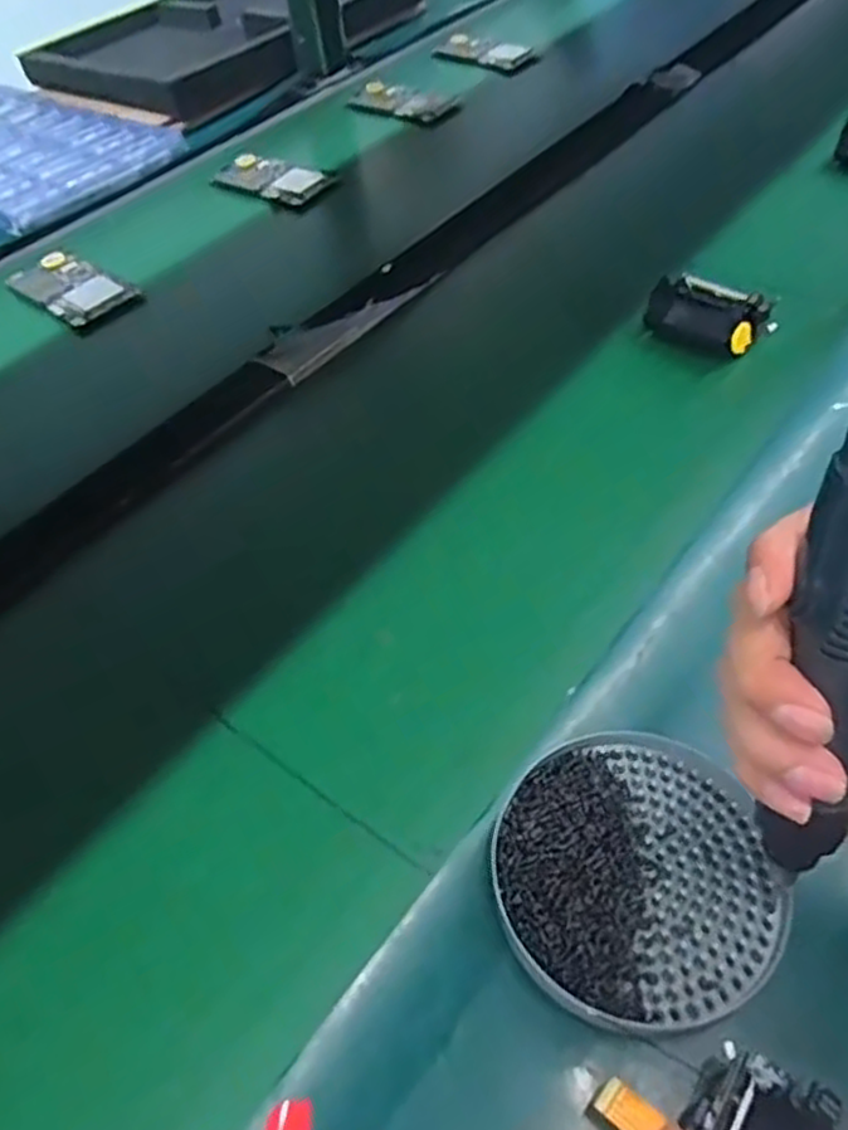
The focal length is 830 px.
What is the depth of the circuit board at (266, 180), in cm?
79.9
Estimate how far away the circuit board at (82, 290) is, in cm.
69.7
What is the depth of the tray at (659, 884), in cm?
34.1
